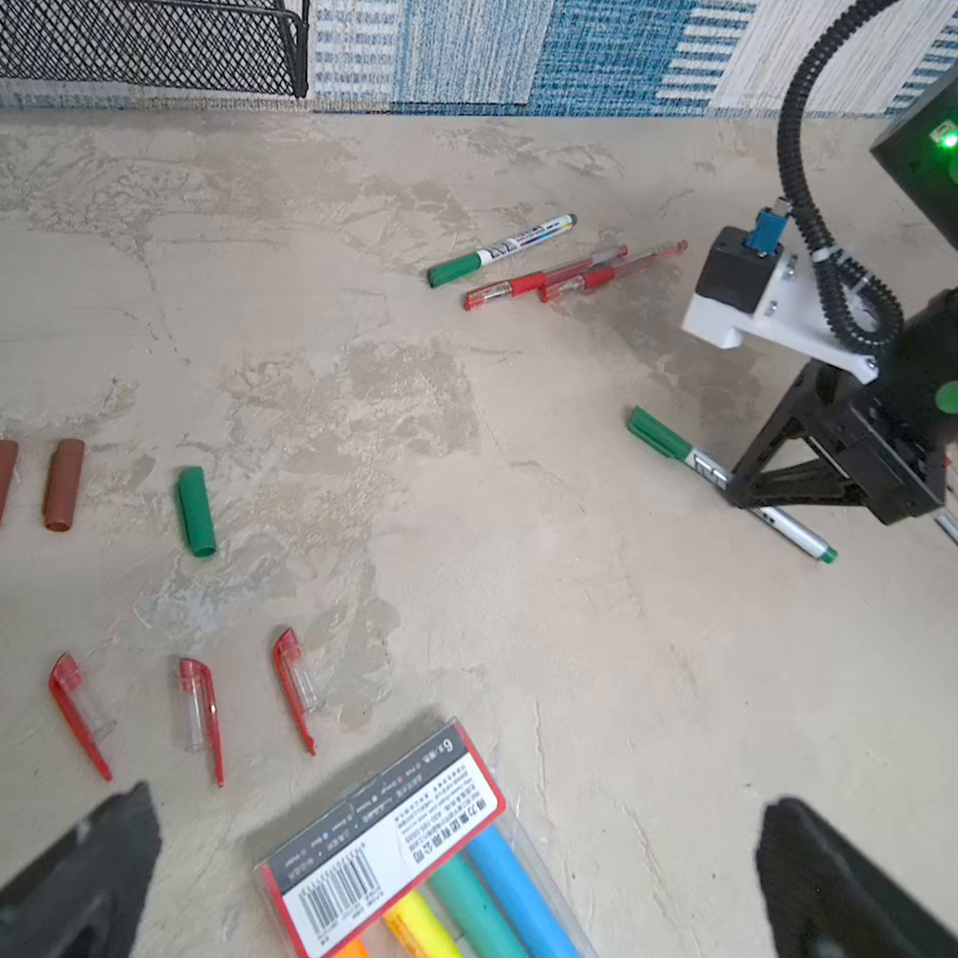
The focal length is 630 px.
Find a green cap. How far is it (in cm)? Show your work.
Location: (642, 425)
Opposite edges: (630, 416), (686, 457)
Size in the image = √((686 - 630)² + (457 - 416)²) = 69 px
Real size ≈ 4.2 cm
Distance = focal length × real size / size in the image = 630 × 4.2 / 69 = 38.3 cm
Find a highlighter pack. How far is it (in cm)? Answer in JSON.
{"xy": [425, 915], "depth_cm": 23.7}
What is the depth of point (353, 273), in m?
0.416
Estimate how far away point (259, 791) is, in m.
0.259
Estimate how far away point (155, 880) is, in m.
0.237
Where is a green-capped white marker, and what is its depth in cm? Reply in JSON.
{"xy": [456, 269], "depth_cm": 42.4}
